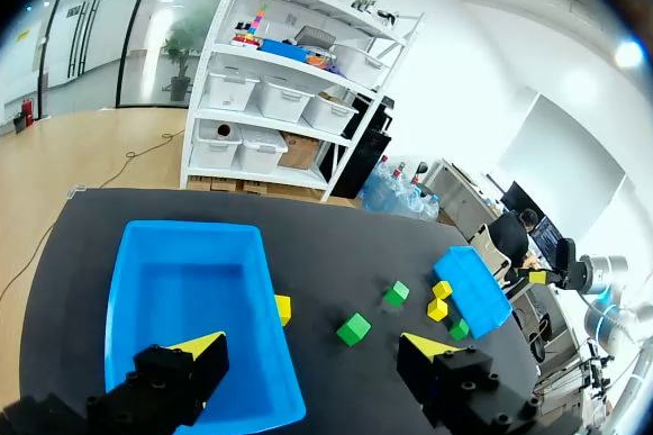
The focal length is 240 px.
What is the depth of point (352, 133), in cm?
160.1
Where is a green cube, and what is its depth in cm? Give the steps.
Pixel: (354, 328)
Edge pixels: (343, 340), (365, 318)
Apparent size = √((365 − 343)² + (340 − 318)²) = 31 px
Physical size ≈ 4.2 cm
Distance = focal length × physical size ÷ apparent size = 240 × 4.2 ÷ 31 = 32.5 cm
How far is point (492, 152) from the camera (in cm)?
252.8
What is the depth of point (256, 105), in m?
1.351
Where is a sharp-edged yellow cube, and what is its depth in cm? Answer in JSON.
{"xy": [287, 300], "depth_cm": 29.6}
